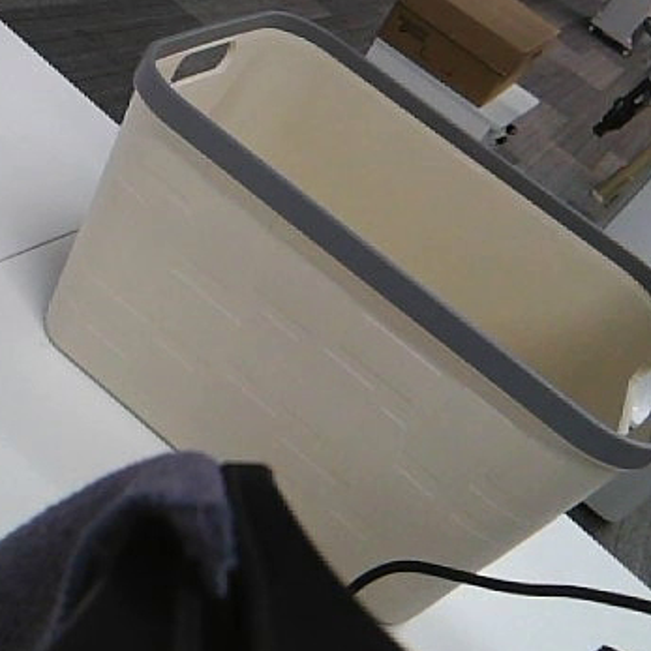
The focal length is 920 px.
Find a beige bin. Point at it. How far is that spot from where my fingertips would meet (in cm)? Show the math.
Where the fingertips would meet: at (207, 532), depth ≈ 12.1 cm
Beige bin: at (317, 287), depth ≈ 49.6 cm
Forward = object depth − fingertip depth = 49.6 − 12.1 = 37.5 cm
Right of the fingertips ≈ 5.9 cm
Down from the fingertips ≈ -3.3 cm
Total distance = √(forward² + right² + down²) = √(37.5² + 5.9² + (-3.3)²) = 38.1 cm
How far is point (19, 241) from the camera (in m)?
0.683
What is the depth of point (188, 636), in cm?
7.9
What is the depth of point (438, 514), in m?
0.518
